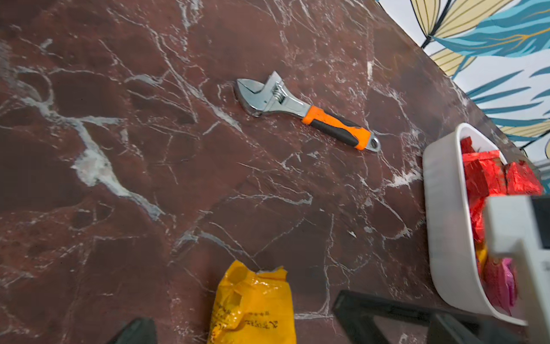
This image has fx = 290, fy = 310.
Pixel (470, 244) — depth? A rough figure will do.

about 32cm

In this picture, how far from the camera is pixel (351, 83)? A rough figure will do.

about 40cm

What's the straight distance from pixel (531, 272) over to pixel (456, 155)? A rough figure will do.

about 27cm

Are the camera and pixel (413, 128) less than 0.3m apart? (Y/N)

N

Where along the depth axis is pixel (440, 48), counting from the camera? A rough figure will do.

about 58cm

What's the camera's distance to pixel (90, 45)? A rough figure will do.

about 23cm

